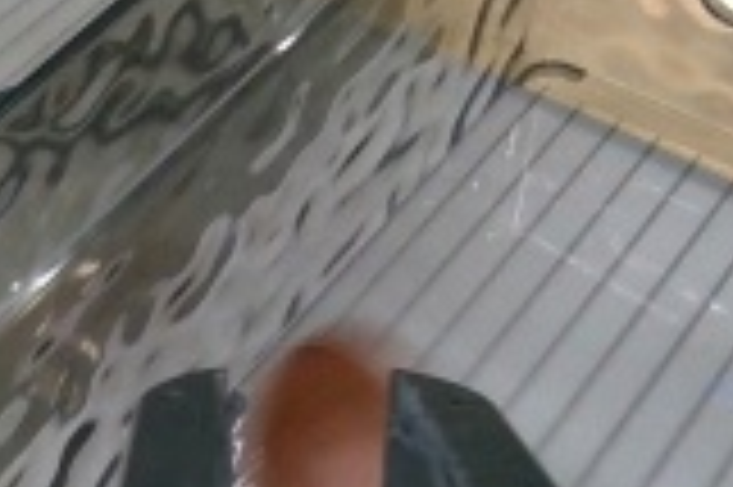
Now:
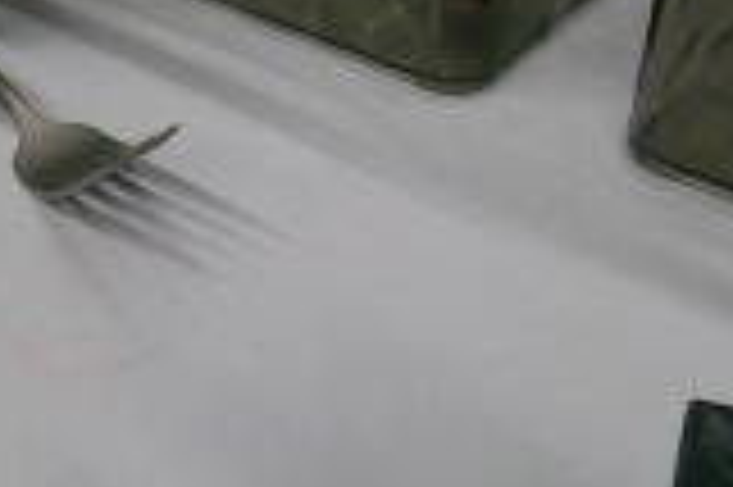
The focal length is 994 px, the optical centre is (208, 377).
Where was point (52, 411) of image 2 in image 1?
out of view
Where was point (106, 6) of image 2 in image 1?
out of view
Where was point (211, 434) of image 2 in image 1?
out of view
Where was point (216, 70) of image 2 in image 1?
out of view
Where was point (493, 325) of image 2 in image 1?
out of view
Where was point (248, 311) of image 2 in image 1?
out of view
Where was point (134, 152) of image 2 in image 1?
out of view
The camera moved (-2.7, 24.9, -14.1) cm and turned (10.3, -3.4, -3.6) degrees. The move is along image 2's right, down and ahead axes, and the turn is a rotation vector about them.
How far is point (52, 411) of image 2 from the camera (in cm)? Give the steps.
In image 1: out of view, so can't triangulate
Estimated depth ≈ 17.4 cm
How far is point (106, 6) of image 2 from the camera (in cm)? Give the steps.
In image 1: out of view, so can't triangulate
Estimated depth ≈ 26.7 cm
